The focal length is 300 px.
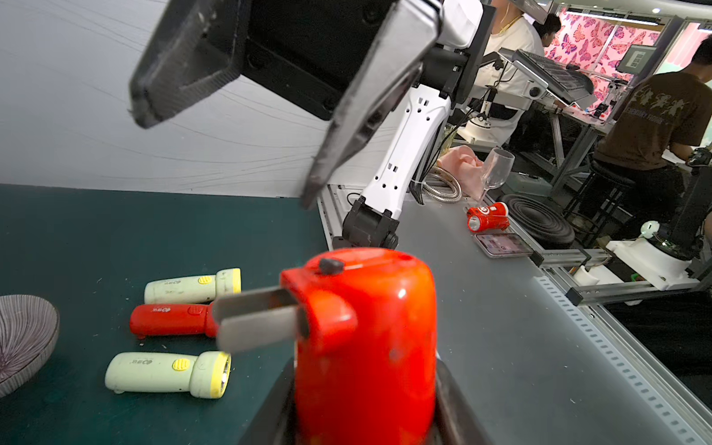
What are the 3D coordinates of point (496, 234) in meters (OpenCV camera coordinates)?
(0.363, 0.027, 0.766)

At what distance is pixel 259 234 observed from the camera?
599 mm

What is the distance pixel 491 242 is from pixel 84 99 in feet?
2.934

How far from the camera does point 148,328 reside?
0.389m

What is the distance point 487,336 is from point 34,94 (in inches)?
35.28

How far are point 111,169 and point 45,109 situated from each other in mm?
135

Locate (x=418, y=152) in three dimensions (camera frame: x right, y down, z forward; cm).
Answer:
(10.1, -10.8, 47.9)

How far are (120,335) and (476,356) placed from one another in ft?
1.667

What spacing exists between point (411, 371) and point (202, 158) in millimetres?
719

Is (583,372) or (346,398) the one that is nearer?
(346,398)

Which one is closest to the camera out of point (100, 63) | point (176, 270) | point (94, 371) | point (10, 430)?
point (10, 430)

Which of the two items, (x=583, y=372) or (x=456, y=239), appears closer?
(x=583, y=372)

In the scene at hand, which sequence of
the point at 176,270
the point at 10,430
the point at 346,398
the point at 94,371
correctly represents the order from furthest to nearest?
the point at 176,270 > the point at 94,371 > the point at 10,430 > the point at 346,398

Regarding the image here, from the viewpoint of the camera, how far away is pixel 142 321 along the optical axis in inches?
15.26

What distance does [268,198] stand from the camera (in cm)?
69.2

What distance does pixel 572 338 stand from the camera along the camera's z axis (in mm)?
564

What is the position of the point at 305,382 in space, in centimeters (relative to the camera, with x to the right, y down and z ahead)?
(-1.2, 3.5, 7.2)

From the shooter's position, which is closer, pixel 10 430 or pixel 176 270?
pixel 10 430

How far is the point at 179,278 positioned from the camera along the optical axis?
441 millimetres

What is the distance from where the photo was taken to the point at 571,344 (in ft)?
1.816

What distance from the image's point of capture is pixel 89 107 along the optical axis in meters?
0.567

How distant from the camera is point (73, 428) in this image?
320 millimetres

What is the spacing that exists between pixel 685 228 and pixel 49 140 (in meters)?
1.406
